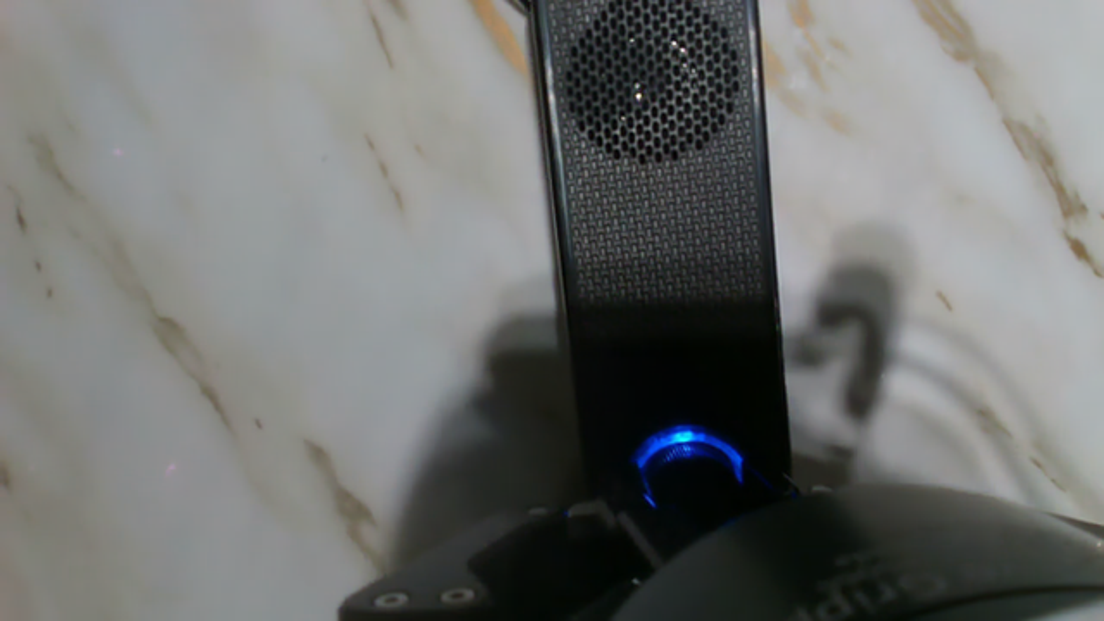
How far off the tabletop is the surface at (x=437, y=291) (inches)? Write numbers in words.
Zero inches
